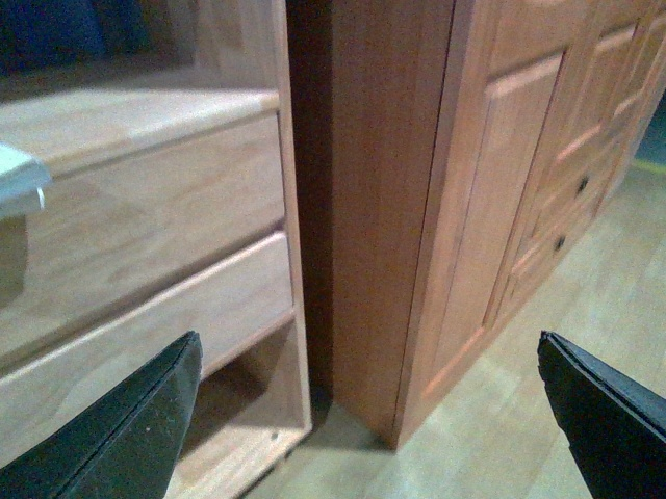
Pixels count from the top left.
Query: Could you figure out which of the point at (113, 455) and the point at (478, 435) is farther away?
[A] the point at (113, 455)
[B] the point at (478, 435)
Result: B
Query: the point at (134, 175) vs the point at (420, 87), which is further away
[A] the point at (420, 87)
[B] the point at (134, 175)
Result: A
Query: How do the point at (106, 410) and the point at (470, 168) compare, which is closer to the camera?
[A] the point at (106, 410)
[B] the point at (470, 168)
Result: A
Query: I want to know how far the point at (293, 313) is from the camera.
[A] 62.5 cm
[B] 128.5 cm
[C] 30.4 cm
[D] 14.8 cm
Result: A
